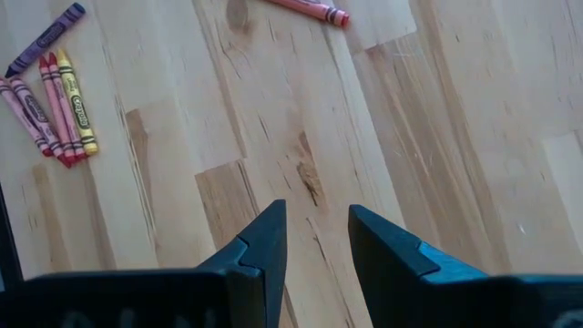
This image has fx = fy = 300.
1. Compared to the red crayon at (329, 14), does the yellow crayon at (66, 68) lie to the left or the right in this wrist-camera image?
left
2. which way does the red crayon at (329, 14) move in the image to get to the yellow crayon at (66, 68), up or down?
down
3. Hey, if I nudge the gripper 8.5 cm forward, are the fingertips going to end up short of the red crayon at (329, 14)? (yes/no)
yes
